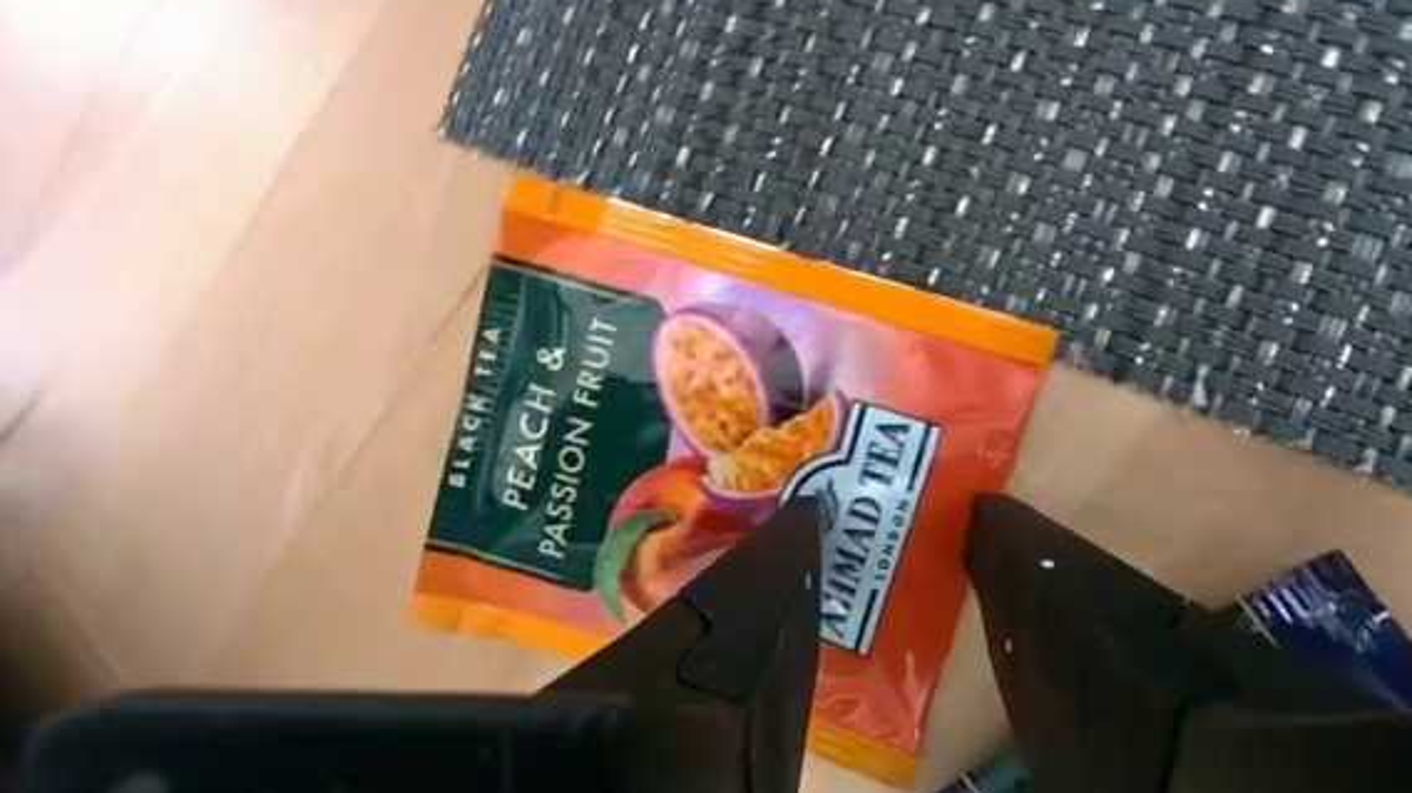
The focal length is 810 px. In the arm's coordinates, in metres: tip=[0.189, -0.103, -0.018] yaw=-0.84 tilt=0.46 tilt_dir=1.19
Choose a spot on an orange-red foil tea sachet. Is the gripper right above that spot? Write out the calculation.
Orange-red foil tea sachet: at (709, 379)
Spot straight below the gripper: (877, 528)
Error right in the image ≈ -0.022 m
Error up in the image ≈ 0.021 m
Image right, in the arm's axes = (cos(yaw), sin(yaw)) = (cos(-0.84), sin(-0.84)) = (0.667, -0.745)
Image up, in the arm's axes = (-sin(yaw), cos(yaw)) = (0.745, 0.667)
Move = error right * image right + error up * image up = -0.022 * (0.667, -0.745) + 0.021 * (0.745, 0.667) = (0.001, 0.030) m
Goal = tip + move = (0.189, -0.103) + (0.001, 0.030) = (0.190, -0.073) m
Distance to move = sqrt(0.001^2 + 0.030^2) = 0.030 m
Lined up (within 0.02 m)? 0.030 >= 0.02, so no
